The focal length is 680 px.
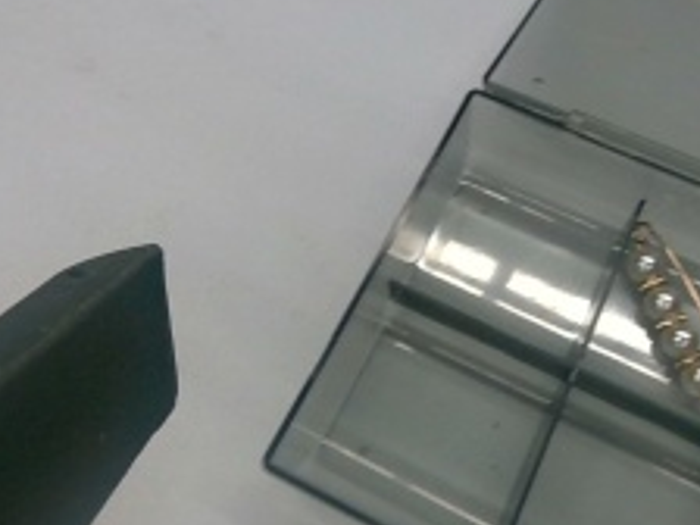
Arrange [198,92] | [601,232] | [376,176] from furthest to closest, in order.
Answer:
[198,92], [376,176], [601,232]

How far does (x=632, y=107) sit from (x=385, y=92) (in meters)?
0.092

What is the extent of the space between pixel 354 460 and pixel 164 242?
98 millimetres

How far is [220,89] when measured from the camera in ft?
0.862

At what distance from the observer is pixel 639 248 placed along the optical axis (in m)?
0.215

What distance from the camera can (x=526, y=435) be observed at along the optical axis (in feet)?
0.666

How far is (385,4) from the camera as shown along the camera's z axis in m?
0.271

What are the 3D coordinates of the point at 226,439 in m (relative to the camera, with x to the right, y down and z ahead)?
(-0.036, 0.053, 0.215)

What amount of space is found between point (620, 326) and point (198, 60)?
0.185 metres

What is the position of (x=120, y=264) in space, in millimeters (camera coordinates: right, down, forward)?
(-27, 0, 85)

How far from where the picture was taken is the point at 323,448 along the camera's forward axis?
0.688 feet

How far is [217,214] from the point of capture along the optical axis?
0.243m

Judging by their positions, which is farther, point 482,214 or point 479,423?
point 482,214

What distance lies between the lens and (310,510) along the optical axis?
205 millimetres

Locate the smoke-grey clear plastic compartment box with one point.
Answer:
(557, 367)

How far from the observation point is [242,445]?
0.214 m

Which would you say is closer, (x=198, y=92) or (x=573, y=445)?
(x=573, y=445)

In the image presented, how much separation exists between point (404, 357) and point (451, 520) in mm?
49
